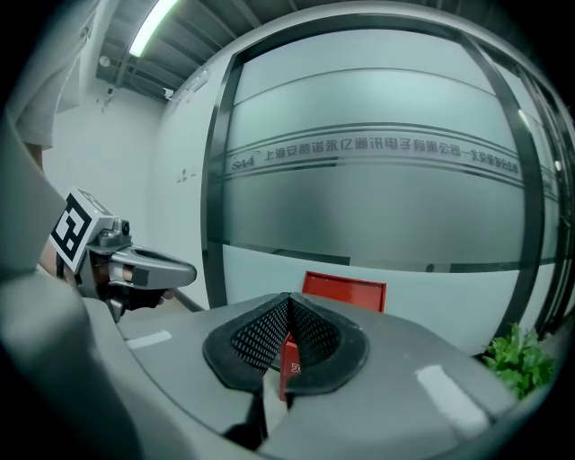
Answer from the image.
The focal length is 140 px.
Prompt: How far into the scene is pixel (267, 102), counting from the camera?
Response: About 70 centimeters.

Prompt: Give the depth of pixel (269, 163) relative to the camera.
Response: About 72 centimeters.

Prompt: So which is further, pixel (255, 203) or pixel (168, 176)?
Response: Pixel (168, 176).

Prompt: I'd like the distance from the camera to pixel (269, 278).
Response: About 76 centimeters.

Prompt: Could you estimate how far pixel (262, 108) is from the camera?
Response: About 72 centimeters.

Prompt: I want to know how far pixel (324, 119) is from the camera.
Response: About 57 centimeters.

